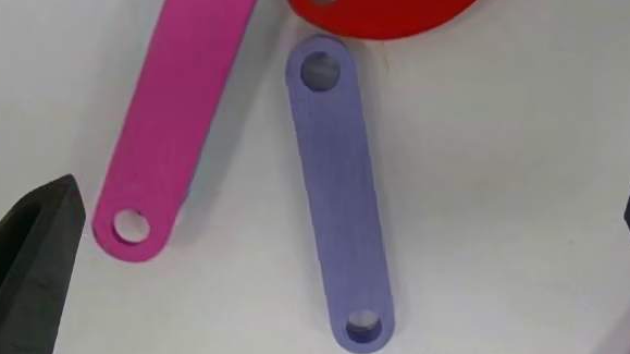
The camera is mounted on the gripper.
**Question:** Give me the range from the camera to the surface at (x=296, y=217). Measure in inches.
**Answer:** 8 inches.

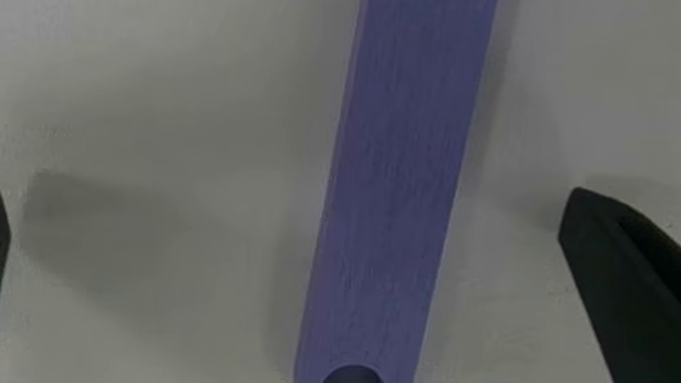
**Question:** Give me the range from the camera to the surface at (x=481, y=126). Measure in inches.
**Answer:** 5 inches.

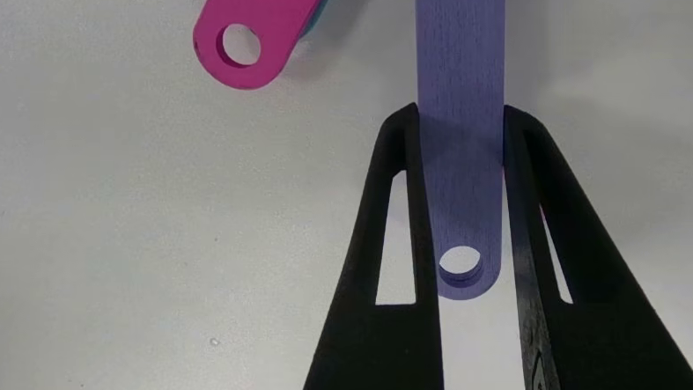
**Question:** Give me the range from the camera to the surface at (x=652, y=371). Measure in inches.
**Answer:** 3 inches.

